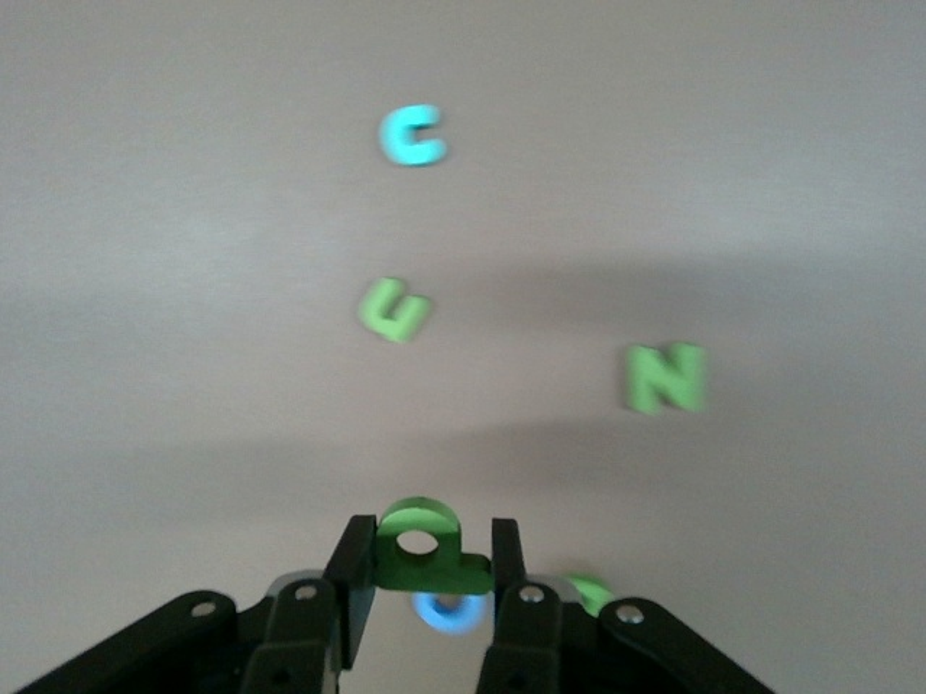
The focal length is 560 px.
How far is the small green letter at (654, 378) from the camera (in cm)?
26.5
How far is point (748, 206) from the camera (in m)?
0.25
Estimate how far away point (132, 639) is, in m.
0.10
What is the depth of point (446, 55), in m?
0.23
